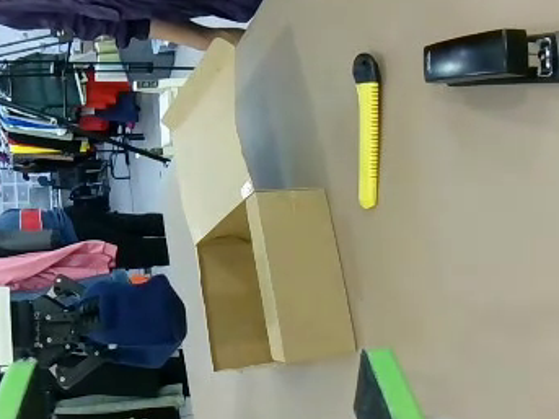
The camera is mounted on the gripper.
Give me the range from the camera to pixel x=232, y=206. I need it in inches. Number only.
26.7
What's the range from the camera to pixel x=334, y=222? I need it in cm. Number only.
63.5
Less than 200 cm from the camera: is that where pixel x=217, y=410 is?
yes
